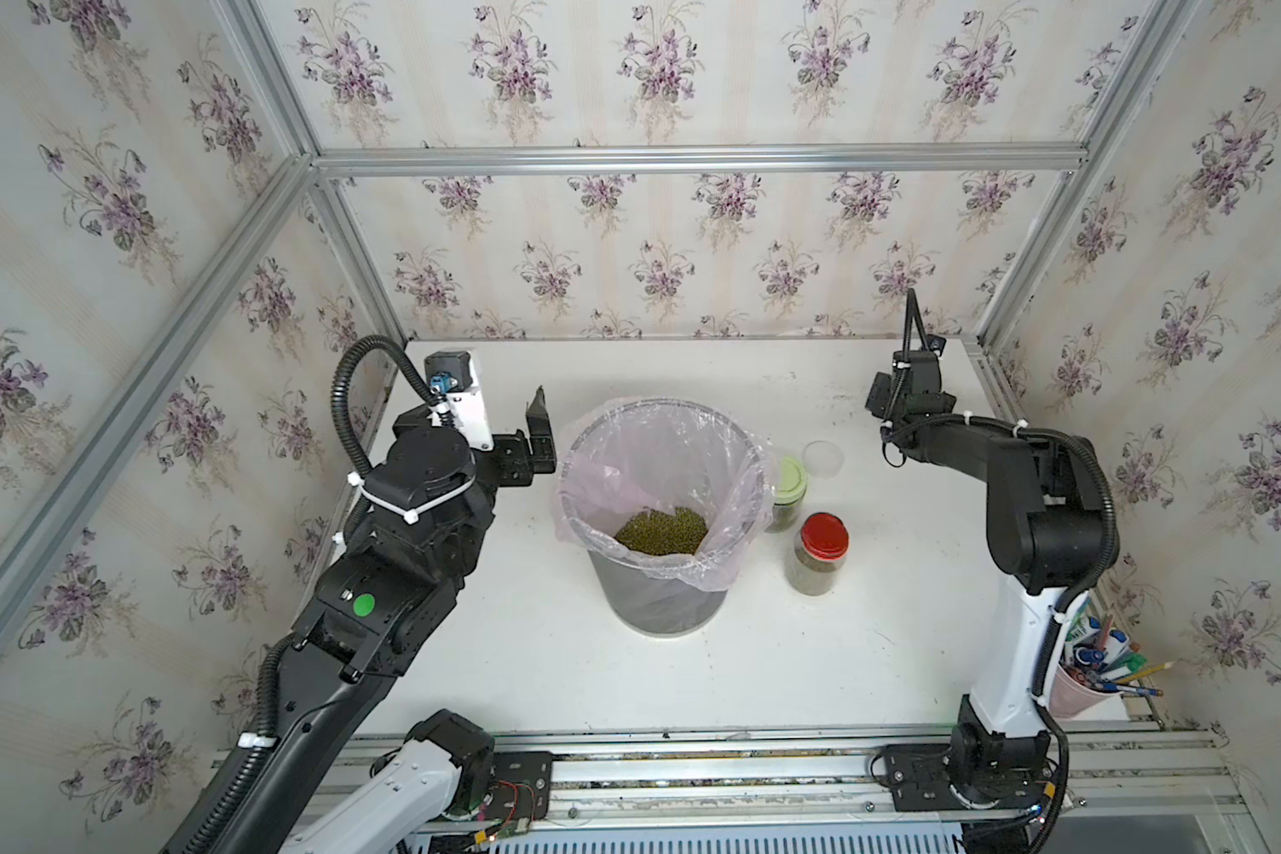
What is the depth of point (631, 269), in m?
1.158
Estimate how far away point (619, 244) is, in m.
1.118
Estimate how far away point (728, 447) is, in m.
0.767
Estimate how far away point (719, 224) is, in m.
1.097
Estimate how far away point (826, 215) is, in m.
1.089
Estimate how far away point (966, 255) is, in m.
1.142
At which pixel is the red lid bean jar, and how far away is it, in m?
(823, 534), 0.826 m
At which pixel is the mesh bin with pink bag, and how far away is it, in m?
(682, 513), 0.943 m
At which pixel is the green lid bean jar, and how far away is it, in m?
(793, 478), 0.913 m
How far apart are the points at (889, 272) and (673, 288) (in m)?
0.409
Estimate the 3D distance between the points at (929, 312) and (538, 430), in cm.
94.6
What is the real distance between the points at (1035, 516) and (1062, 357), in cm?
64.7
